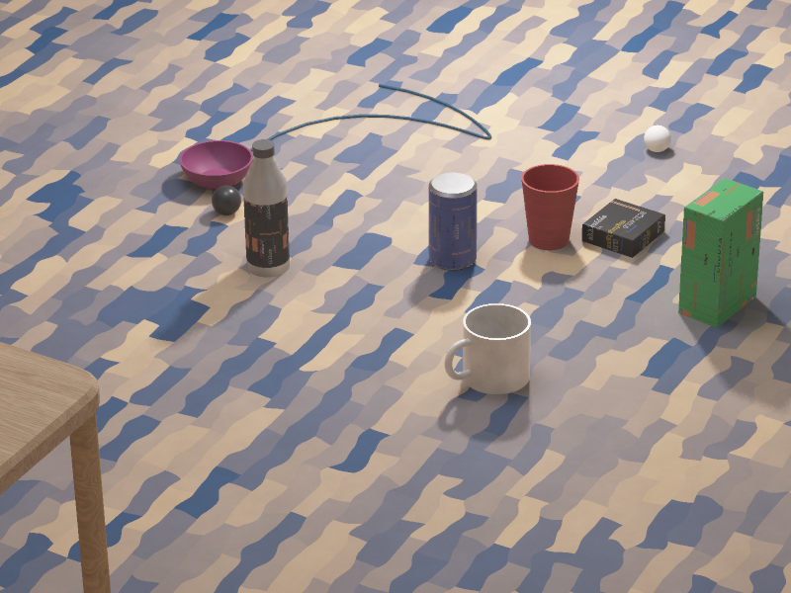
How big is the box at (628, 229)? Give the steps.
Real span ≈ 9.4 cm
Edge pixels: (591, 217), (655, 238)
Span in pixels = √((655 - 591)² + (238 - 217)²) = 67 px
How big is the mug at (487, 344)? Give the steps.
Real span ≈ 11.7 cm
Edge pixels: (486, 392), (489, 304)
Span in pixels = √((489 - 486)² + (392 - 304)²) = 88 px
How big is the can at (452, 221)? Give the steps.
Real span ≈ 13.4 cm
Edge pixels: (452, 173), (452, 270)
Span in pixels = 270 - 173 = 97 px
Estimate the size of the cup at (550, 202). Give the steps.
Real span ≈ 11.9 cm
Edge pixels: (550, 164), (550, 249)
Span in pixels = 249 - 164 = 85 px
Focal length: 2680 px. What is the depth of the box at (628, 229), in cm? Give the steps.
Distance = focal length × real span / span in pixels = 2680 × 9.4 / 67 = 376.0 cm
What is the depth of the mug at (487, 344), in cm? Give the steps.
Distance = focal length × real span / span in pixels = 2680 × 11.7 / 88 = 356.3 cm
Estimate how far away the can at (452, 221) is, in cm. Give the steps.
Distance = focal length × real span / span in pixels = 2680 × 13.4 / 97 = 370.2 cm
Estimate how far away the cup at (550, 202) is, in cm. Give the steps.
Distance = focal length × real span / span in pixels = 2680 × 11.9 / 85 = 375.2 cm
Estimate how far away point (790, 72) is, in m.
4.186
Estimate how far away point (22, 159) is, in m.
3.972
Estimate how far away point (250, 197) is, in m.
3.621
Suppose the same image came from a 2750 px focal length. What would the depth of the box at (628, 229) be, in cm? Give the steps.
Distance = focal length × real span / span in pixels = 2750 × 9.4 / 67 = 385.8 cm
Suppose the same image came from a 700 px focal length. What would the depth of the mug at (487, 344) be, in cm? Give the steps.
Distance = focal length × real span / span in pixels = 700 × 11.7 / 88 = 93.1 cm
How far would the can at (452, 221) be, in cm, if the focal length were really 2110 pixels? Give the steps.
Distance = focal length × real span / span in pixels = 2110 × 13.4 / 97 = 291.5 cm
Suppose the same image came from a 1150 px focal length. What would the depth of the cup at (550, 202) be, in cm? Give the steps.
Distance = focal length × real span / span in pixels = 1150 × 11.9 / 85 = 161.0 cm
